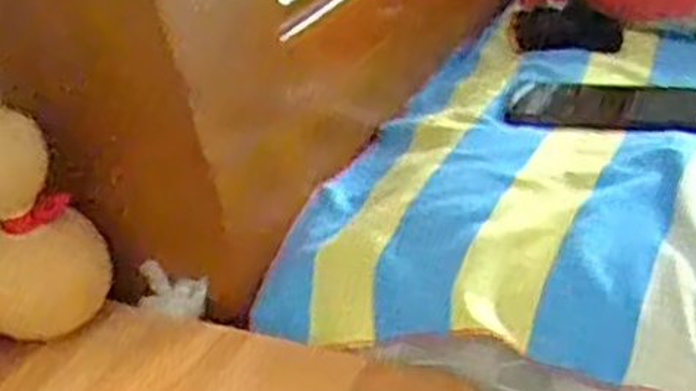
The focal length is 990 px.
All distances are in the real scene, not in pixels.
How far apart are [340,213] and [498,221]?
5.62 inches

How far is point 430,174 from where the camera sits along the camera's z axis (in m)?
0.745

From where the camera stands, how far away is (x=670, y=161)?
2.361 feet

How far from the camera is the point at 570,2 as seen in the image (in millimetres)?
1006

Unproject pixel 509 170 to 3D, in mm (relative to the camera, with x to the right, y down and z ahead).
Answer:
(118, -17, 723)

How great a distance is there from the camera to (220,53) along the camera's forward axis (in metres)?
0.887

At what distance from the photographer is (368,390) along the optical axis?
61.9 cm

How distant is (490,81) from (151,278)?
41.8cm

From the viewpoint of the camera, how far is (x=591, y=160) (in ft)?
2.401

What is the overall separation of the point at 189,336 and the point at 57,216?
122 mm

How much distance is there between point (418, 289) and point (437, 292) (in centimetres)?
1.3

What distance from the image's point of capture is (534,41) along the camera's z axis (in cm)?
104.0

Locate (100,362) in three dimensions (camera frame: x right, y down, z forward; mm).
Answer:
(-165, 112, 652)

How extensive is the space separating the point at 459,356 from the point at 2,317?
0.316 meters

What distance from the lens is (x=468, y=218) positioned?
68.7 cm

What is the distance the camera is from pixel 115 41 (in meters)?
0.785

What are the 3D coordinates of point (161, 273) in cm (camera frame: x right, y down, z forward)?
(-13.4, 5.6, 70.8)

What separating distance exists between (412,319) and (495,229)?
8.2cm
